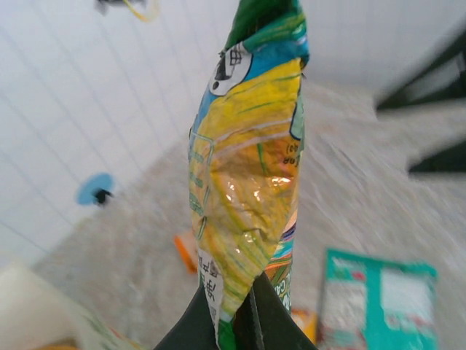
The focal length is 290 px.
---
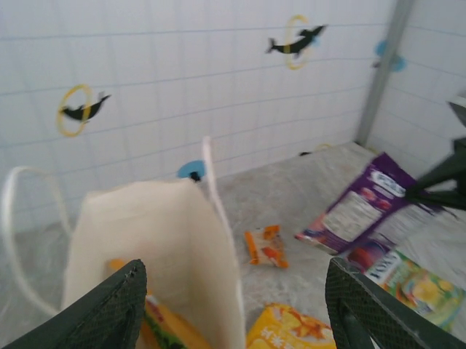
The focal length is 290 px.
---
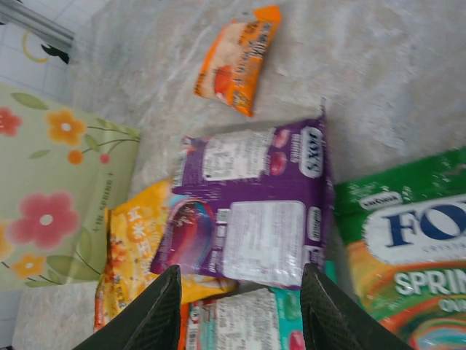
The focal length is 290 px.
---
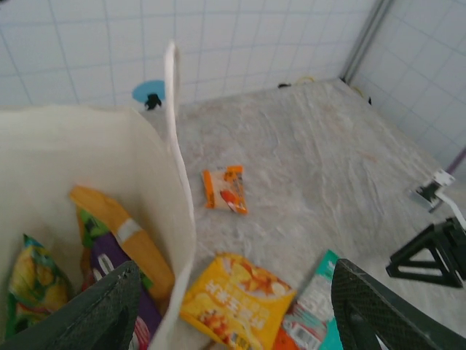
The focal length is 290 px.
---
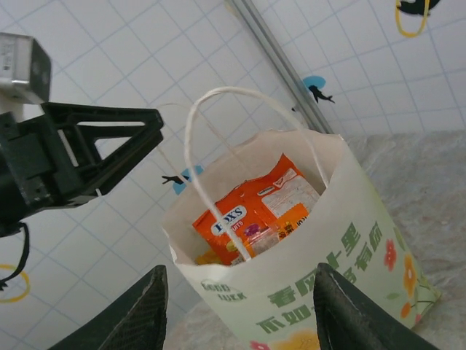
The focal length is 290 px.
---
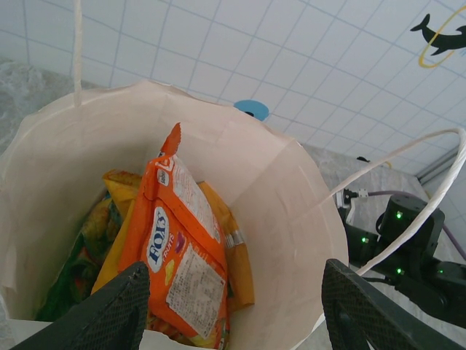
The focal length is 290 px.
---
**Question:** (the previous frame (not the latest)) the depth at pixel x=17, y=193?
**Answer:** About 19.3 cm

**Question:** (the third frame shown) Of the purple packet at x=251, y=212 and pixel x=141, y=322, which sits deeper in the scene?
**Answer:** The purple packet at x=251, y=212

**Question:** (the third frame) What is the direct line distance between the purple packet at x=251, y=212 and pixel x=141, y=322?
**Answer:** About 15.1 cm

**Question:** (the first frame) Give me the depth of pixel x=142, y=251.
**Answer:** About 51.7 cm

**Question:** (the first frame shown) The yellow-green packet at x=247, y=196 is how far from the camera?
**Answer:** About 7.5 cm

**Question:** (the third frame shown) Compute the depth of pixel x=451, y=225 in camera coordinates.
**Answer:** About 13.9 cm

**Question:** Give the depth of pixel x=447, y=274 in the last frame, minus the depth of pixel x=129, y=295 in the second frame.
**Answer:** 27.5 cm

